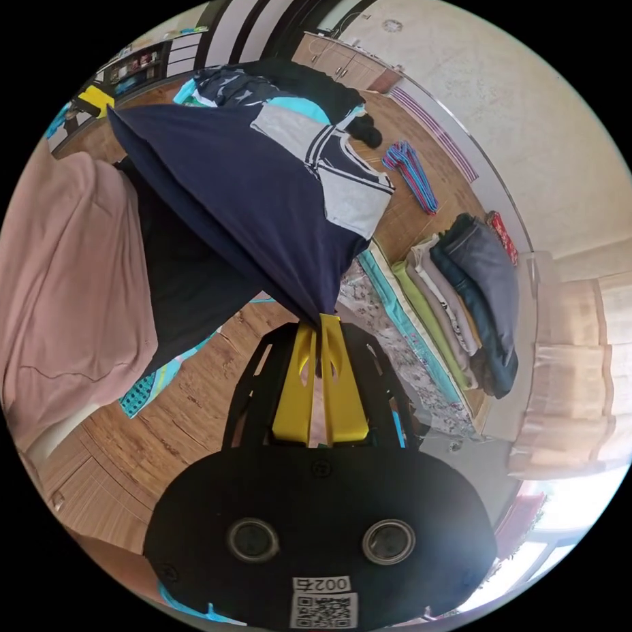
Question: I want to know how far pixel column 434, row 182 is from pixel column 404, row 333. Measure in inches. Just the number.
Answer: 57.0

Question: At what distance from the camera does pixel column 434, row 182 appear (inches)? Just the number.
Answer: 48.9

Question: Which lies at a shorter distance from the camera: pixel column 433, row 197 or pixel column 468, row 349?
Answer: pixel column 468, row 349

Question: What's the range from the camera to pixel column 374, row 259 (inches)? Just the number.
Answer: 30.0

Question: For this image, determine the depth of pixel column 404, row 333. Measure in inches. Just the number.
Answer: 36.0

